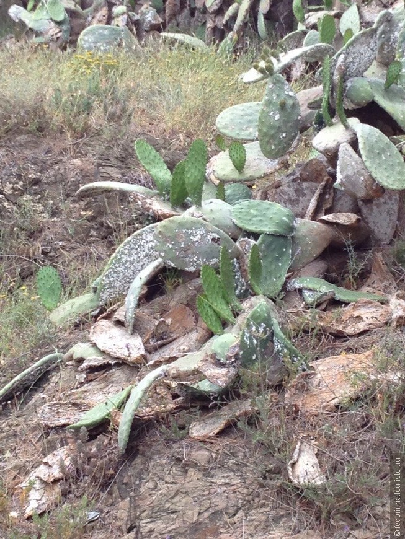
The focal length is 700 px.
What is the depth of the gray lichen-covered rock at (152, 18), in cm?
815.6
